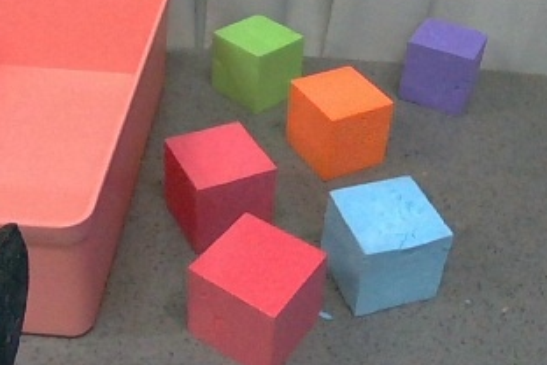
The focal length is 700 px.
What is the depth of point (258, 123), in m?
0.628
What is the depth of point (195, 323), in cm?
42.2
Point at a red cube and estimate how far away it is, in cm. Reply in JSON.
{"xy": [256, 285], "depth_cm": 39.0}
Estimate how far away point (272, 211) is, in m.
0.503
